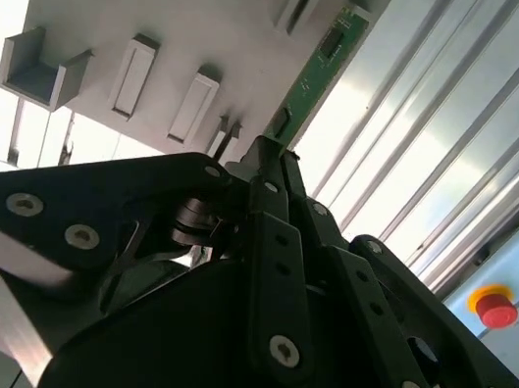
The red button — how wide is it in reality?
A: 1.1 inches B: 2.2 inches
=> A
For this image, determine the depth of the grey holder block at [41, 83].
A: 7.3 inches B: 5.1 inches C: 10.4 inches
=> C
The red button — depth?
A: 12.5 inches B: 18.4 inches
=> A
